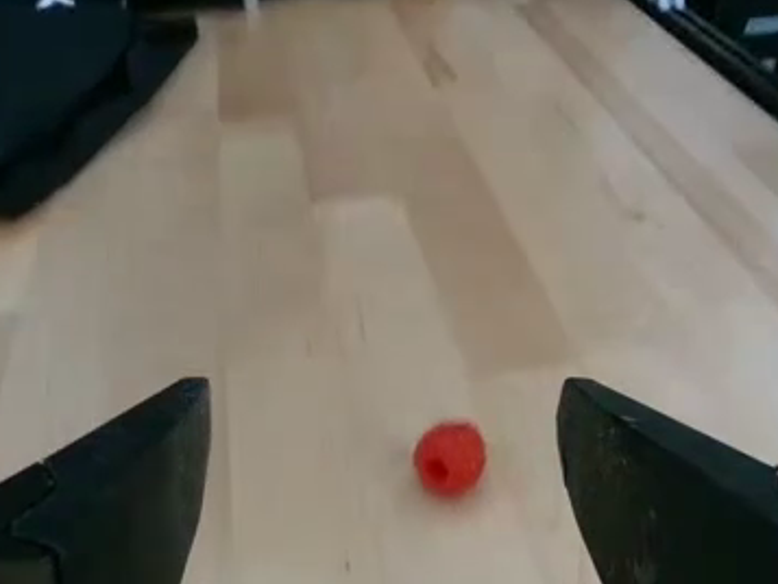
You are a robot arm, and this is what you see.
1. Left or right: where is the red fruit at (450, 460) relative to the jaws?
Right
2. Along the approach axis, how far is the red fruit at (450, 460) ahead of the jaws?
~10 centimeters
